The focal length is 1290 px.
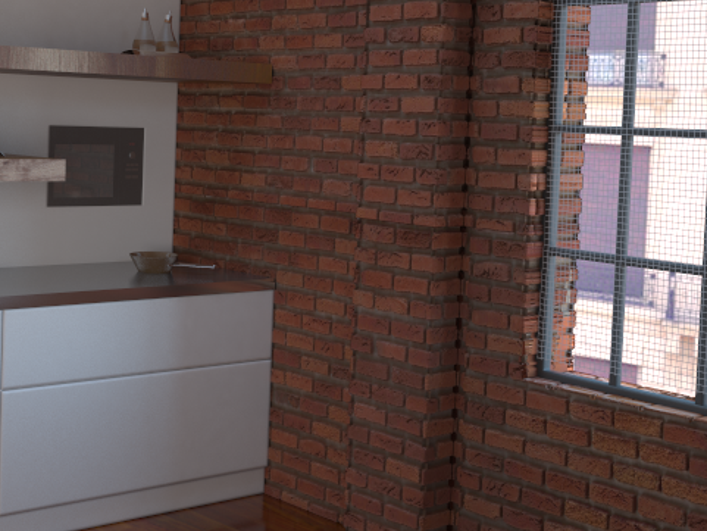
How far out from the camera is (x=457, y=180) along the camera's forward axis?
432cm

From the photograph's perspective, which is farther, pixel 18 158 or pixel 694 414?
pixel 18 158

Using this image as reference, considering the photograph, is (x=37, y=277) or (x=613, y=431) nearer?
(x=613, y=431)

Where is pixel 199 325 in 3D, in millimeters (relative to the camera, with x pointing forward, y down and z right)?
(4898, 226, -585)

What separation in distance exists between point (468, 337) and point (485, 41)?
0.98m

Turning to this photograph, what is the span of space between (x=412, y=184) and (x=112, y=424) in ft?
4.61

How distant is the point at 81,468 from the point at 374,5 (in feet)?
6.35

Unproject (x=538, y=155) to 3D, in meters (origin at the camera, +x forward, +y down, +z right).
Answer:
(4.15, -0.35, 0.59)

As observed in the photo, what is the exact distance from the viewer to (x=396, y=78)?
4370mm

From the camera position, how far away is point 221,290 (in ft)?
16.2

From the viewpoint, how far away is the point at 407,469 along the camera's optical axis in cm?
442

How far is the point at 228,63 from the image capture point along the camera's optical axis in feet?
16.1

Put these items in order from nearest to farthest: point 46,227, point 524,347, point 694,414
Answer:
point 694,414 → point 524,347 → point 46,227

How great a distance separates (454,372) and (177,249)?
171 cm

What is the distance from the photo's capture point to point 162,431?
4.84m

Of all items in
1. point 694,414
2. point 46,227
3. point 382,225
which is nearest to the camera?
point 694,414

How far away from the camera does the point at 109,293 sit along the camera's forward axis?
4.61 m

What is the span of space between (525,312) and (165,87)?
211 cm

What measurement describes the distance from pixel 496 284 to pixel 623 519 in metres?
0.84

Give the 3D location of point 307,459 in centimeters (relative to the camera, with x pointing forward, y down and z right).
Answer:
(503, 74, -18)

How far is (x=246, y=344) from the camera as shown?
16.6 ft

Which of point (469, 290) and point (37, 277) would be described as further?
point (37, 277)

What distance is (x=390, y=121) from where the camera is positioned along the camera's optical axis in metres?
4.40
